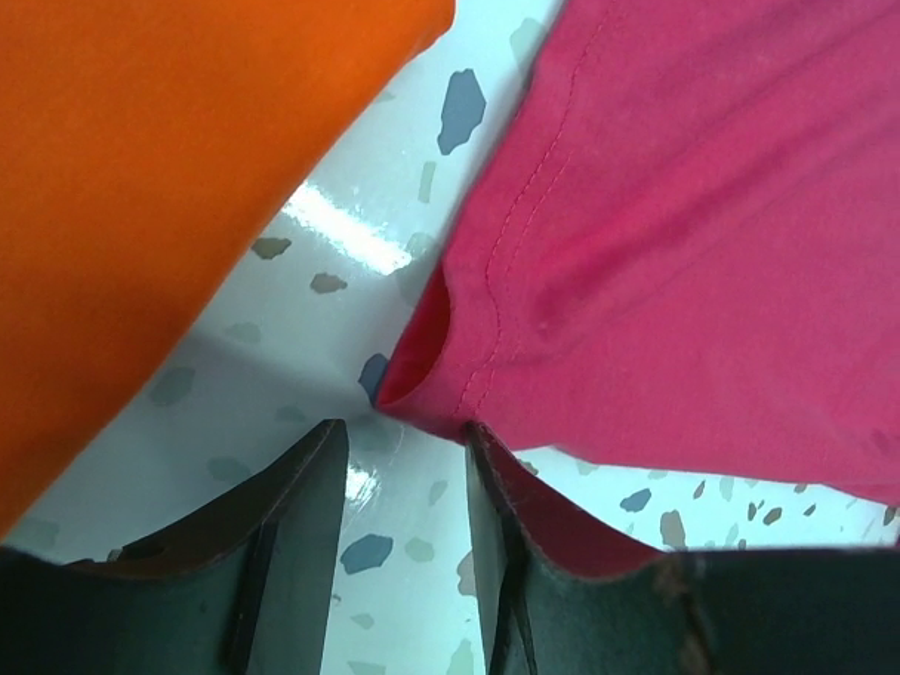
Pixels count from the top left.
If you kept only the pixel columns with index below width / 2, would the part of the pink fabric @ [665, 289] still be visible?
no
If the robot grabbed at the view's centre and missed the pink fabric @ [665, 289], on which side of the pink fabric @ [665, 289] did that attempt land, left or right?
left
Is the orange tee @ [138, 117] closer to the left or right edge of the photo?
left
